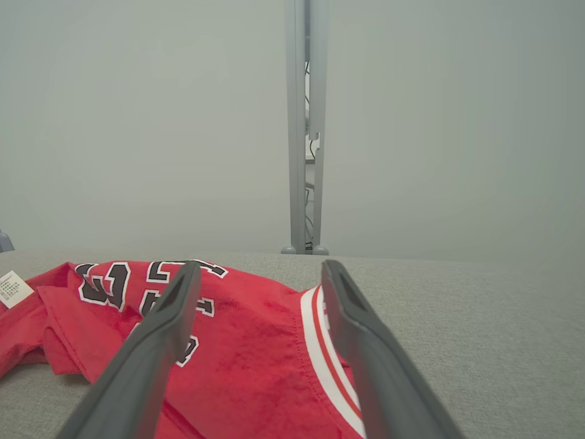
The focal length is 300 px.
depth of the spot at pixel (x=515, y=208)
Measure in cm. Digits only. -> 62.5
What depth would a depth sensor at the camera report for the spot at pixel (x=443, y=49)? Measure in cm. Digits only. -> 54.4
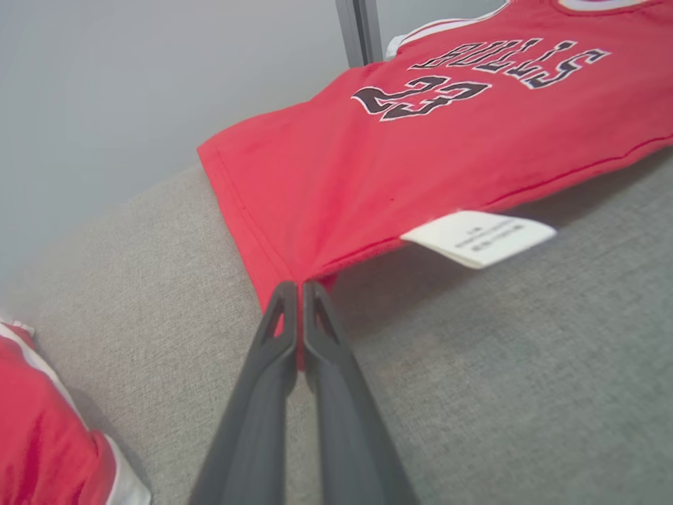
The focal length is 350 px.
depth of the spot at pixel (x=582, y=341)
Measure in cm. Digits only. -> 13.5
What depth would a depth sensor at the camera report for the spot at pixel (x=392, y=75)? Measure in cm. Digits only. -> 28.0
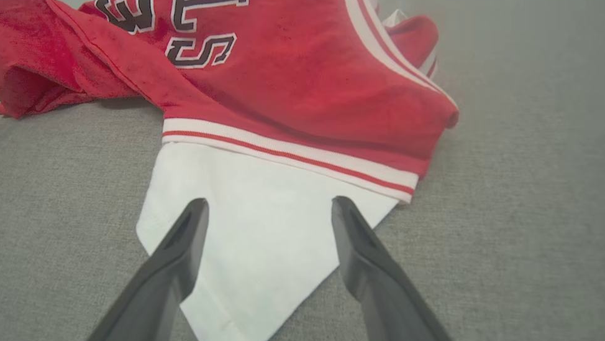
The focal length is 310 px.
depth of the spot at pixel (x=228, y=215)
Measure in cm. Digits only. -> 15.5
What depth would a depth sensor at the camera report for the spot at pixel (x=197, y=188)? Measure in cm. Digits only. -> 16.2
